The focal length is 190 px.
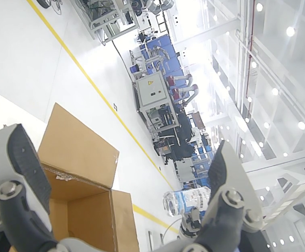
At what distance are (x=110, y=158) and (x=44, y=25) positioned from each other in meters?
2.097

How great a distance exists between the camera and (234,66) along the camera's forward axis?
21.568 feet

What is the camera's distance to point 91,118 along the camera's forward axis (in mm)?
2317

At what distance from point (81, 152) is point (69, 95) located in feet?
5.850

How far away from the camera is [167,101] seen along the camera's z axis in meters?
4.609

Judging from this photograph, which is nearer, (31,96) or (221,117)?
(31,96)

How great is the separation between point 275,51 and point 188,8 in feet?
9.617

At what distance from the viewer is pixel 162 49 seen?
227.37 inches

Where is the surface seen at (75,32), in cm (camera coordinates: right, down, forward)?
(-111.5, -135.9, 269.5)

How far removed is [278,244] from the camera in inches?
273.49

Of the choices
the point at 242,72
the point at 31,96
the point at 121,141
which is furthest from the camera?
the point at 242,72

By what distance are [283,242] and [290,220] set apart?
0.849 m

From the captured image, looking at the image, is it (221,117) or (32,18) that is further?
(221,117)

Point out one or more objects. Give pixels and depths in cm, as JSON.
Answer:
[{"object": "box", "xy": [85, 178], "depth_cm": 43.9}]

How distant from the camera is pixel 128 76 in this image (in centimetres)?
518.1

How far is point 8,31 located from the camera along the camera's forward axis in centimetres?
138.5

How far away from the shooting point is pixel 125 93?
4.353 m

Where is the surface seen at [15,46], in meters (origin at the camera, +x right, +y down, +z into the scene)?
(-1.095, -0.645, 1.412)
